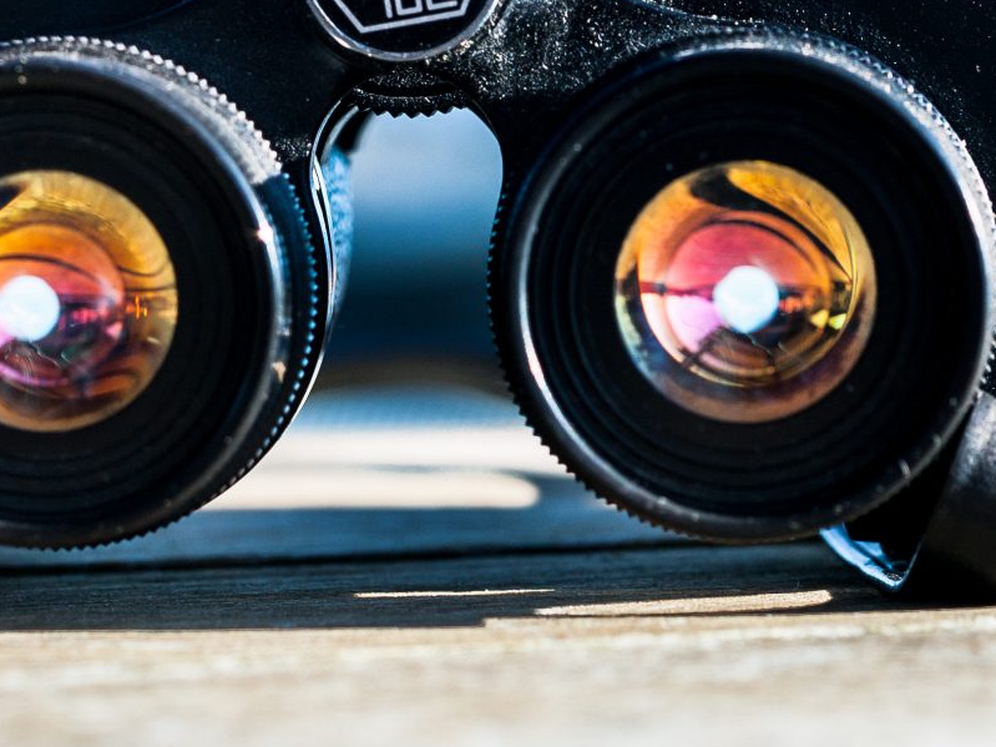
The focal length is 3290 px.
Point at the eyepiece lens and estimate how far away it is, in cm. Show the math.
Location: (744, 291)
Endpoints: (679, 178), (809, 403)
Apparent size = √((809 - 679)² + (403 - 178)²) = 260 px
True size ≈ 2.3 cm
Depth = focal length × true size / apparent size = 3290 × 2.3 / 260 = 29.1 cm
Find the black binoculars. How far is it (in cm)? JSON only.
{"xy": [158, 228], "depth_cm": 28.5}
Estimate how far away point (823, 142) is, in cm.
28.4
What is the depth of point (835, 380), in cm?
28.4
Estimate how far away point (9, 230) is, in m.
0.29
